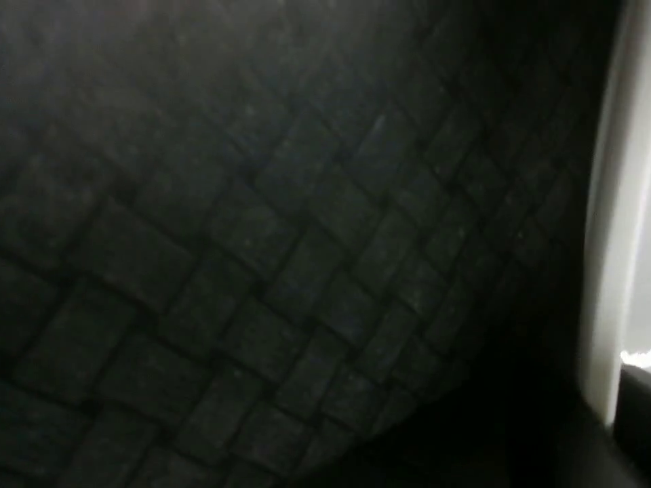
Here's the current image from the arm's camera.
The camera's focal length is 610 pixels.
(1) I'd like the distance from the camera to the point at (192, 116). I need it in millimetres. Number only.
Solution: 76
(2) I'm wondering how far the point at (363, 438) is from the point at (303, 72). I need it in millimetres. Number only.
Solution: 61
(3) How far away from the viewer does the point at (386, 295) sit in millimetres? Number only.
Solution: 101
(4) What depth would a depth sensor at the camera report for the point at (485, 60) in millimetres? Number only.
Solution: 102
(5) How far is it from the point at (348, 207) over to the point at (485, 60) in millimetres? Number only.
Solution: 36
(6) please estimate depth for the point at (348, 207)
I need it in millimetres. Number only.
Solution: 93
